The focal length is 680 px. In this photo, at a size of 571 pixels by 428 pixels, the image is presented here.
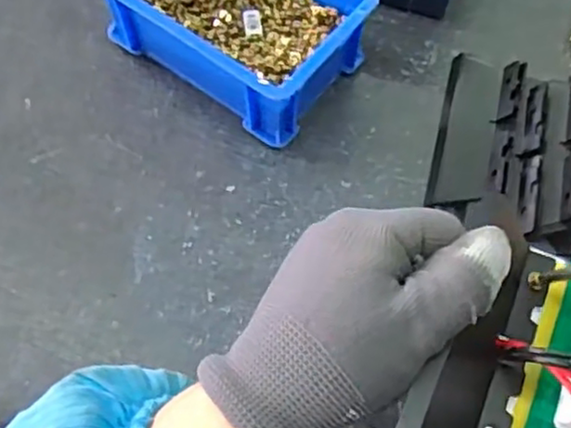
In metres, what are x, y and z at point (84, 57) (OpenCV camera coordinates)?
(-0.127, -0.099, 0.450)

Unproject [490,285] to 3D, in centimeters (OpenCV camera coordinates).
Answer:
(7.4, 2.6, 24.0)

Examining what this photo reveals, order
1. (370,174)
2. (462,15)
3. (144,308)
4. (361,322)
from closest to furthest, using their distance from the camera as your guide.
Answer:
(361,322) → (144,308) → (370,174) → (462,15)

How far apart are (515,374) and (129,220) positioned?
231 mm

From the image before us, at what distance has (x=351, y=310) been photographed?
0.232m

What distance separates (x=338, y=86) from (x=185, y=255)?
0.150m

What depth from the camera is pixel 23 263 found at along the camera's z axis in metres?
0.382

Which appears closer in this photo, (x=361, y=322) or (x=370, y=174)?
(x=361, y=322)

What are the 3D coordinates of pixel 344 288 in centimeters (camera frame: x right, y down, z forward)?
(2.1, 2.6, 23.6)

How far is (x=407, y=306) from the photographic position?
0.233m

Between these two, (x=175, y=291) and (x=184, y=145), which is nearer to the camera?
(x=175, y=291)

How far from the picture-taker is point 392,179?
40.9cm

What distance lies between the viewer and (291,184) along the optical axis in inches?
16.02

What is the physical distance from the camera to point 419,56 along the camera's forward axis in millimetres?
457

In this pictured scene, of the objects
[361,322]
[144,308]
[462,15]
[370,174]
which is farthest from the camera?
[462,15]

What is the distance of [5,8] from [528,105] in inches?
13.51

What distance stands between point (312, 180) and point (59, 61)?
18.0cm

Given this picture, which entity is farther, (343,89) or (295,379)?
(343,89)

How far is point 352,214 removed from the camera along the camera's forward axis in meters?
0.256

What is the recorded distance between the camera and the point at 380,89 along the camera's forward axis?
44.3 centimetres

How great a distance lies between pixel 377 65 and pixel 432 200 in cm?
10.7

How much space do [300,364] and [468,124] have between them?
237 mm

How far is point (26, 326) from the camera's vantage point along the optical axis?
0.365 metres
